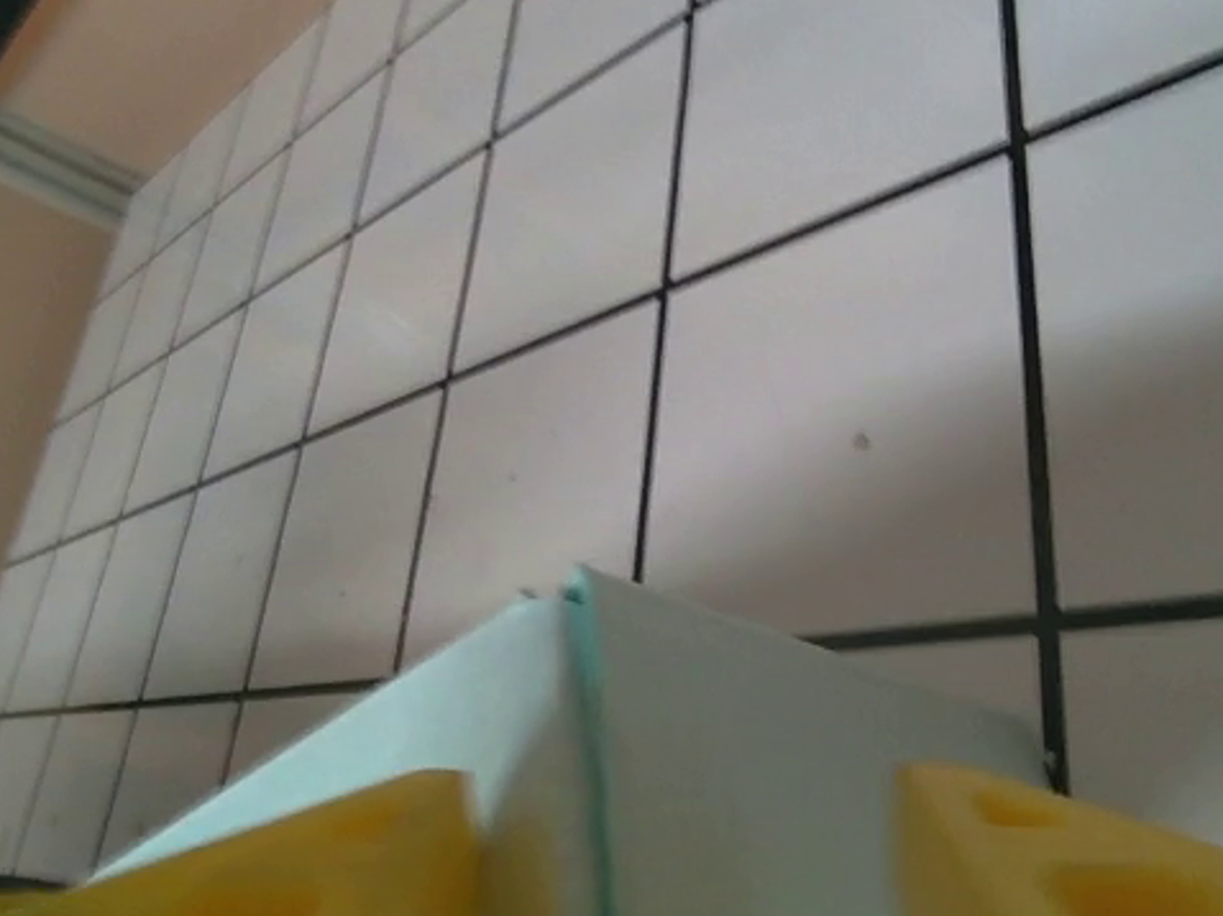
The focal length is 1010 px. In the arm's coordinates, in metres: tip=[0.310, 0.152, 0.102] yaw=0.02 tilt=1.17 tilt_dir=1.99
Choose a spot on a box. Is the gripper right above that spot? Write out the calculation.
Box: pixel (786, 822)
Spot straight below the gripper: (681, 821)
Gap right in the picture ≈ 0.001 m
Gap up in the picture ≈ 0.002 m
Picture right, in the arm's axes = (cos(yaw), sin(yaw)) = (cos(0.02), sin(0.02)) = (1.000, 0.020)
Picture up, in the arm's axes = (-sin(yaw), cos(yaw)) = (-0.020, 1.000)
Move = gap right × picture right + gap up × picture up = 0.001 × (1.000, 0.020) + 0.002 × (-0.020, 1.000) = (0.001, 0.002) m
Target = tip + move = (0.310, 0.152) + (0.001, 0.002) = (0.311, 0.154) m
Length of the move = √(0.001² + 0.002²) = 0.002 m
Lined up (within 0.02 m)? 0.002 < 0.02, so yes
